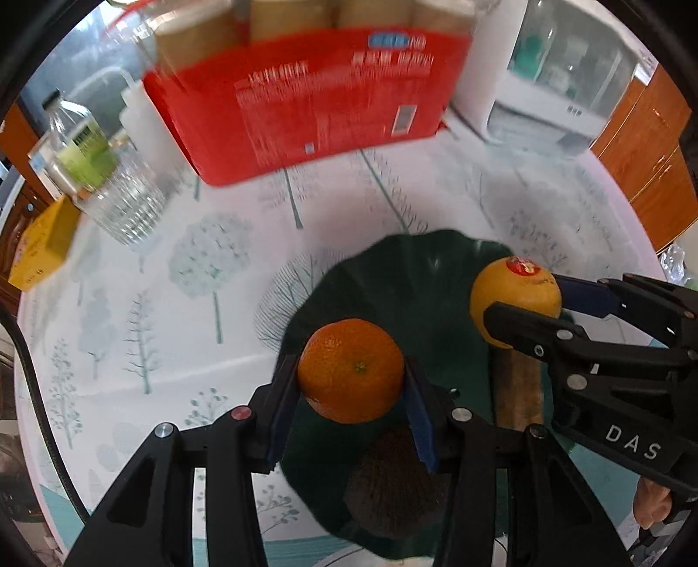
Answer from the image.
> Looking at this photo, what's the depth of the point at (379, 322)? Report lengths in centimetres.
Depth: 18.4 centimetres.
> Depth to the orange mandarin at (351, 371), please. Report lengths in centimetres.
Looks like 9.7 centimetres.
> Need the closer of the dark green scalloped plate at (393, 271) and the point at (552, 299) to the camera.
The point at (552, 299) is nearer.
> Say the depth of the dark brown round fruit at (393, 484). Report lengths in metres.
Depth: 0.104 metres.
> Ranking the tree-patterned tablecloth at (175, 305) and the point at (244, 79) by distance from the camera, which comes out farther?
I think the tree-patterned tablecloth at (175, 305).
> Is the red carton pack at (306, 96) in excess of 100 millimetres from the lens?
Yes
